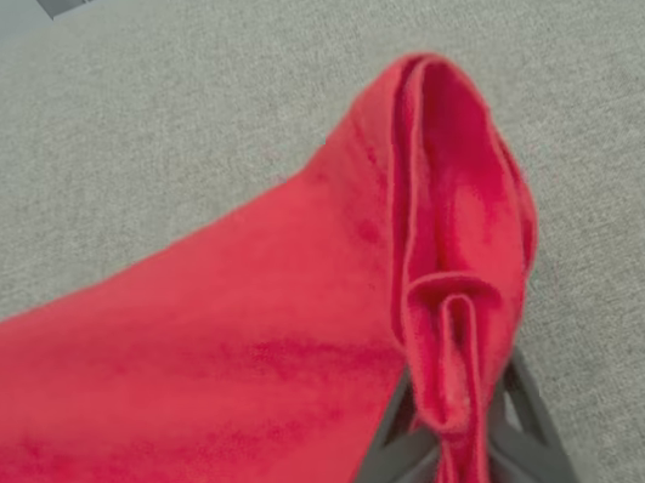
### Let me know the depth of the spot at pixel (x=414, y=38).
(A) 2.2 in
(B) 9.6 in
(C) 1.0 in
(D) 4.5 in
(B)

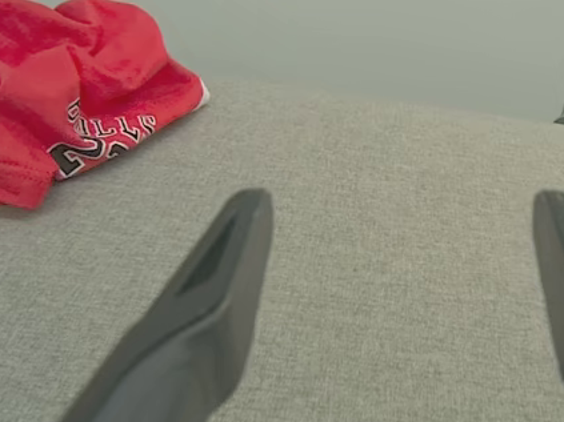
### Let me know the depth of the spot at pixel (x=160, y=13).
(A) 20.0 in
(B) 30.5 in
(B)

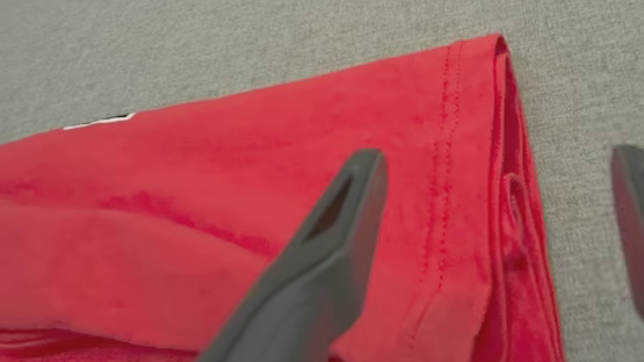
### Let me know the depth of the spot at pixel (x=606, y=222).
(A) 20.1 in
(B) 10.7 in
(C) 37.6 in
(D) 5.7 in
(D)

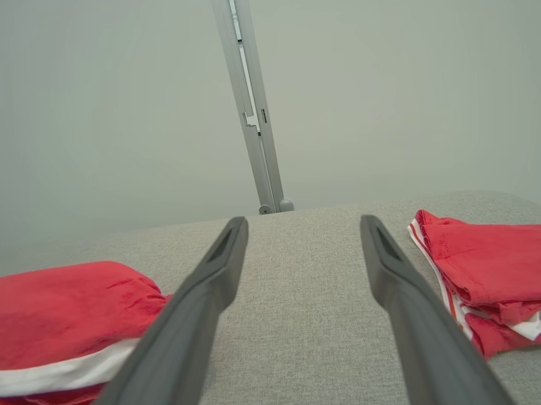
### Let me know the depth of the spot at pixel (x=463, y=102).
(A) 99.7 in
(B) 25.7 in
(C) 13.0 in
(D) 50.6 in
(B)

